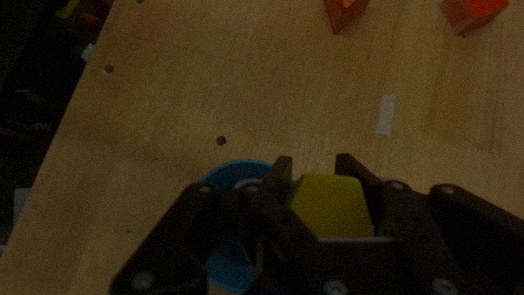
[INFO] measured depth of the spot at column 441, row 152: 28 centimeters
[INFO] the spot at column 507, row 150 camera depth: 28 centimeters
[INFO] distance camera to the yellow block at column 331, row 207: 13 centimeters
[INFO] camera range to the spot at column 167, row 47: 30 centimeters
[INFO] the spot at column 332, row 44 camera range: 30 centimeters
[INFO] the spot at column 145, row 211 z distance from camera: 27 centimeters
